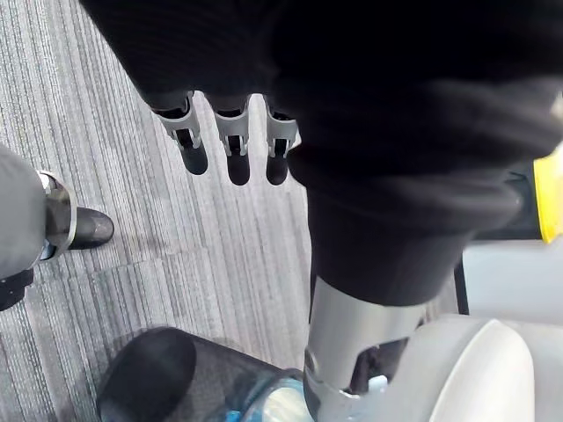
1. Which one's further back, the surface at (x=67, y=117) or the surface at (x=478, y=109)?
surface at (x=67, y=117)
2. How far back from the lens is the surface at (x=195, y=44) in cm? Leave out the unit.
6.7
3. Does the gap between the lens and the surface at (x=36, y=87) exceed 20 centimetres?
yes
